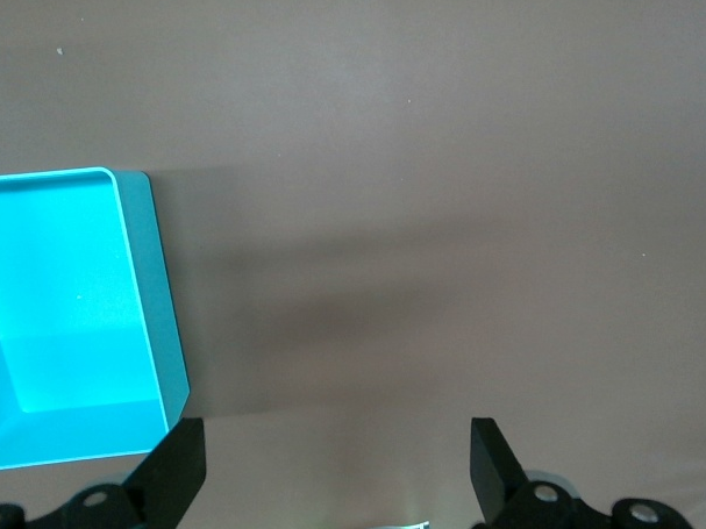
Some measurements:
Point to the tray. x=155, y=285
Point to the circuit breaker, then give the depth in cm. This photo doesn't show any circuit breaker.
